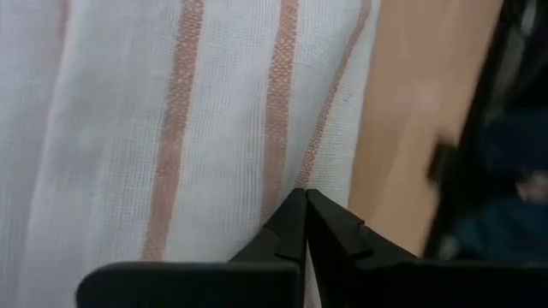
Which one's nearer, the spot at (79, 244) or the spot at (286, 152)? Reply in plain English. That would be the spot at (79, 244).
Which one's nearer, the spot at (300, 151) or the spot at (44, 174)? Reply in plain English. That would be the spot at (44, 174).
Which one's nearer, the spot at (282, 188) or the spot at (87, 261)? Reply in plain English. That would be the spot at (87, 261).
